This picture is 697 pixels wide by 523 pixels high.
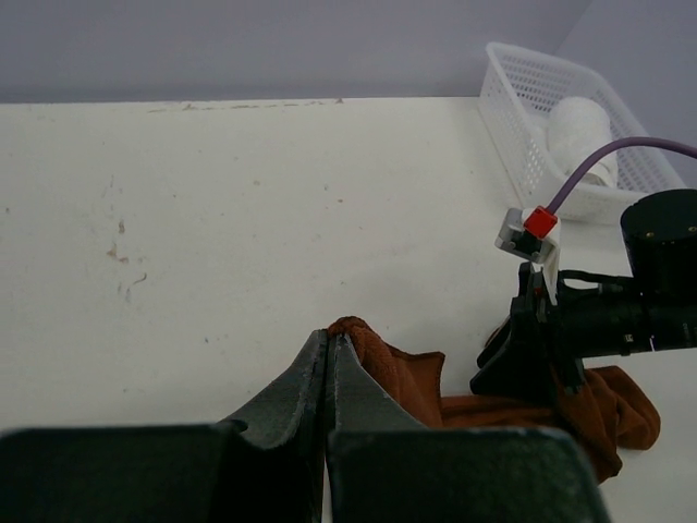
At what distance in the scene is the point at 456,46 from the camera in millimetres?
722

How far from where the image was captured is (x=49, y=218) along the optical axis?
1.372ft

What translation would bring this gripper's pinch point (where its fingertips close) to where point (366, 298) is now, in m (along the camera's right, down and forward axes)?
(0.020, 0.013, 0.331)

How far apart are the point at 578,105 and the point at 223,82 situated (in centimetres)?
57.0

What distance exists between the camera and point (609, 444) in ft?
1.329

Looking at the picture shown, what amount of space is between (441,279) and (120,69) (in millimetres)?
471

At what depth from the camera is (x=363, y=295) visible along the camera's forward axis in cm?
47.9

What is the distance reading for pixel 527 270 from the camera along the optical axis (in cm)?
38.1

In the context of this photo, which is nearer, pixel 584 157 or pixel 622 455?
pixel 622 455

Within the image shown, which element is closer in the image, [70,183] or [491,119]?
[70,183]

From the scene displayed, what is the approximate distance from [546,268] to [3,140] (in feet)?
1.841

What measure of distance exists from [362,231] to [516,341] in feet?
0.795

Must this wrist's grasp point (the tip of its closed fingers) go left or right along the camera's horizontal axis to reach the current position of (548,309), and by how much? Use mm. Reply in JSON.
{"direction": "right", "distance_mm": 161}

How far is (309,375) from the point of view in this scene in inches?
3.96

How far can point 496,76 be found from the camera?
68.3cm

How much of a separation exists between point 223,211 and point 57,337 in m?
0.205

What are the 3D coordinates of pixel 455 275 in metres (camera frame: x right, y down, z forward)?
(0.127, 0.013, 0.540)

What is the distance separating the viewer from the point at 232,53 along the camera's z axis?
22.06 inches

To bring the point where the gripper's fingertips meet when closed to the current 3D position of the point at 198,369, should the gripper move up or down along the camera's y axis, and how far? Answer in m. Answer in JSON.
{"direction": "down", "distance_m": 0.070}

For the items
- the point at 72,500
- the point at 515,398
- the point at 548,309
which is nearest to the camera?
the point at 72,500

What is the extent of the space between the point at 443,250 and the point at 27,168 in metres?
0.483

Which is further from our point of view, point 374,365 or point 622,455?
point 622,455

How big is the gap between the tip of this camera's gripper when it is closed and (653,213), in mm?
257

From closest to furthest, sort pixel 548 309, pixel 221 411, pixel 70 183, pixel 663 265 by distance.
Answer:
pixel 663 265, pixel 548 309, pixel 221 411, pixel 70 183

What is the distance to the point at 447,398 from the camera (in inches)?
15.64

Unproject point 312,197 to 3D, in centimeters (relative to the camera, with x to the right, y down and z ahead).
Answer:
(-5.5, -8.5, 54.0)

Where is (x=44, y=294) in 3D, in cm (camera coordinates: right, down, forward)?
(-27.9, 2.7, 37.6)
